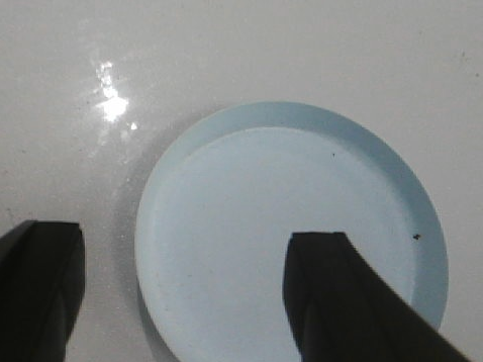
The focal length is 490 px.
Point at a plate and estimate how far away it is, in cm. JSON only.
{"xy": [263, 172], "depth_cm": 32.8}
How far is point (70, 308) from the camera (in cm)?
9.9
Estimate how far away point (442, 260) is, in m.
0.299
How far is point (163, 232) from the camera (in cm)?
30.5
